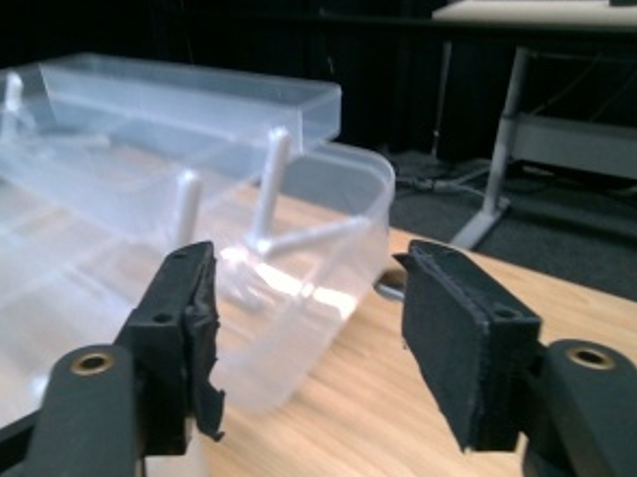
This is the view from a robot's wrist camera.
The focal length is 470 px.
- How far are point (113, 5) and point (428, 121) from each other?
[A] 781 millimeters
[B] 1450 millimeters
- [B]
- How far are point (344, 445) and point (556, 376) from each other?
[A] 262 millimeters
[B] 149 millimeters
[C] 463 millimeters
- [A]
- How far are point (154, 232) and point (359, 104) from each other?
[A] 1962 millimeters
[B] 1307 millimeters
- [A]
